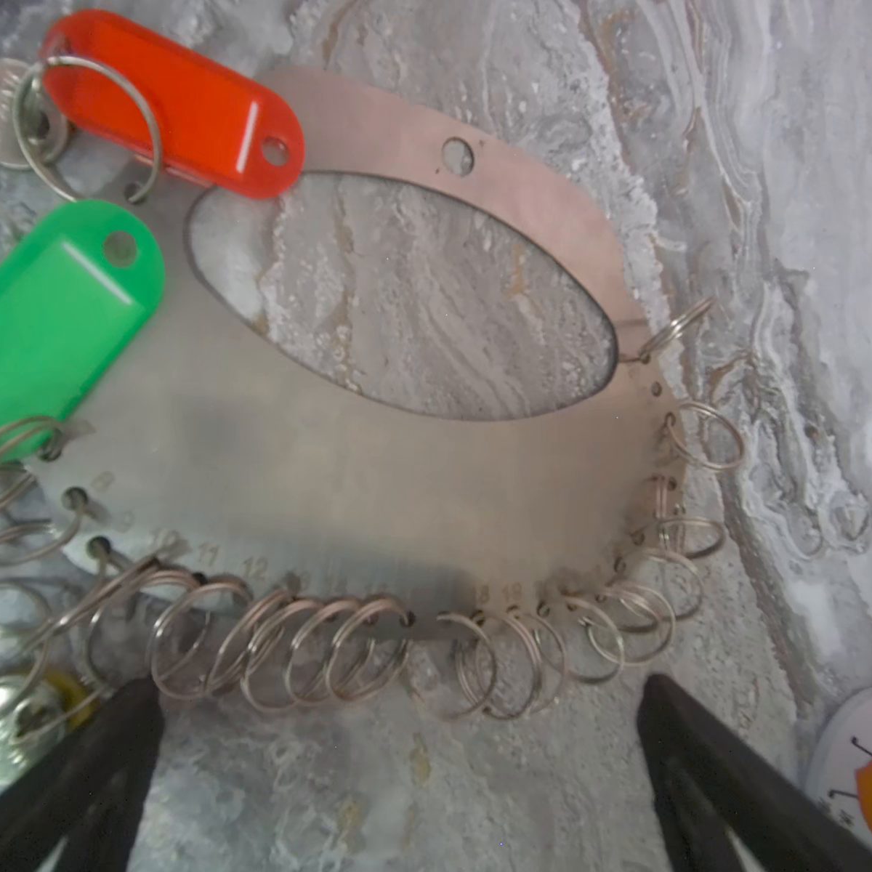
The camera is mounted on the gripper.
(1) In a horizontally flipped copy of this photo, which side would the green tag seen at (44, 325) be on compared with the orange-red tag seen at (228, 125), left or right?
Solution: right
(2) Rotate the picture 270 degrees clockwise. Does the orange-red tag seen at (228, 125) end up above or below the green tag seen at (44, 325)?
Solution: above
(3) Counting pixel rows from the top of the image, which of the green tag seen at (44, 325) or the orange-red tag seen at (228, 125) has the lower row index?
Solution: the orange-red tag
